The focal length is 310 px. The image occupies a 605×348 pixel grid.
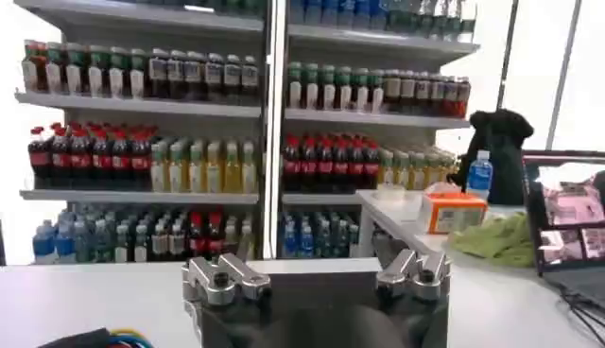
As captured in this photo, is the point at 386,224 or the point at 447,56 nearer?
the point at 386,224

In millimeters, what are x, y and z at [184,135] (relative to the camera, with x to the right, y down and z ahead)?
(-611, -221, 1570)

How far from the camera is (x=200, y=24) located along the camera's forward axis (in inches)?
48.29

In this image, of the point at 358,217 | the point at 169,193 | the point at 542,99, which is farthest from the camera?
the point at 542,99

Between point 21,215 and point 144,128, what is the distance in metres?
0.976

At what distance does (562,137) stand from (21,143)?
3.487 m

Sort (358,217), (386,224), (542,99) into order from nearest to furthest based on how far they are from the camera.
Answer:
1. (386,224)
2. (358,217)
3. (542,99)

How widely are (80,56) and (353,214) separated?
1330 mm

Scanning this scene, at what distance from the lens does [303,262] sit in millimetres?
599

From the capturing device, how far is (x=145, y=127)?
142.0 cm

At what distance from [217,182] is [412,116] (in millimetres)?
903

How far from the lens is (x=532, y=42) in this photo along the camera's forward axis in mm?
2063

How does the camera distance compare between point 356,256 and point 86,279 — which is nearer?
point 86,279

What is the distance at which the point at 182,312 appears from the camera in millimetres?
425

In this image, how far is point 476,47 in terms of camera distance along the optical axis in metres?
1.434

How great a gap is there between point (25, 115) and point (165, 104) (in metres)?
1.127

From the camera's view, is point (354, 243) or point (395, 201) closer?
point (395, 201)

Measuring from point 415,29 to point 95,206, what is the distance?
166.9 cm

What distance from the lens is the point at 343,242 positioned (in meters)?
1.429

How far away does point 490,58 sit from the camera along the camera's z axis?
1.911m

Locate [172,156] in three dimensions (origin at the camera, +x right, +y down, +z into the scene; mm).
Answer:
(-541, -94, 1262)

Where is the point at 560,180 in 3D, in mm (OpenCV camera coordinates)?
(522, 1, 636)

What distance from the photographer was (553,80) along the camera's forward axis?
2.171m
